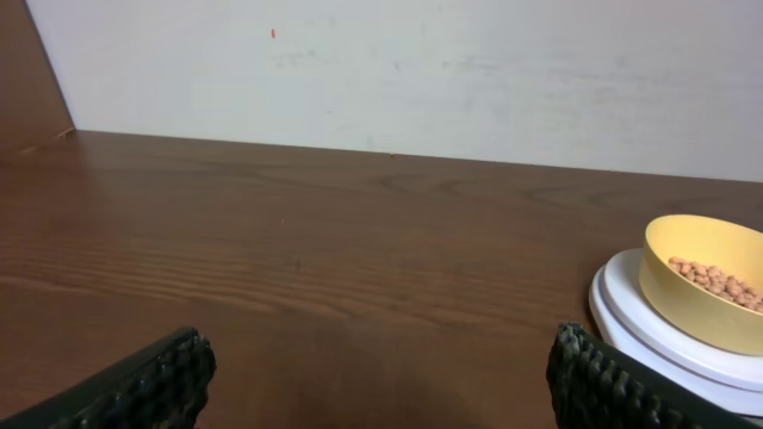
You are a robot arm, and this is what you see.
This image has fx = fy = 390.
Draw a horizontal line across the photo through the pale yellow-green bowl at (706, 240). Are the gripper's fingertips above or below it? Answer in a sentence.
In the photo, the gripper's fingertips are below the pale yellow-green bowl at (706, 240).

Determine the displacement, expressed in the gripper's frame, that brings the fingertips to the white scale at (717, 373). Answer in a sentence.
The fingertips will meet the white scale at (717, 373) after a gripper-frame move of 22.3cm to the right, 13.6cm down and 11.4cm forward.

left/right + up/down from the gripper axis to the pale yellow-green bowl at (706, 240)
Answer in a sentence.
The alignment correction needed for the pale yellow-green bowl at (706, 240) in the gripper's frame is 27.4cm to the right and 9.0cm down.

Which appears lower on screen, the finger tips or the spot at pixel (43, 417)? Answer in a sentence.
In the frame, the spot at pixel (43, 417) appears lower than the finger tips.

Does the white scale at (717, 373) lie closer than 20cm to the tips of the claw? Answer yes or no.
No

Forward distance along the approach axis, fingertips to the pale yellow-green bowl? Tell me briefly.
Something like 21.4cm.

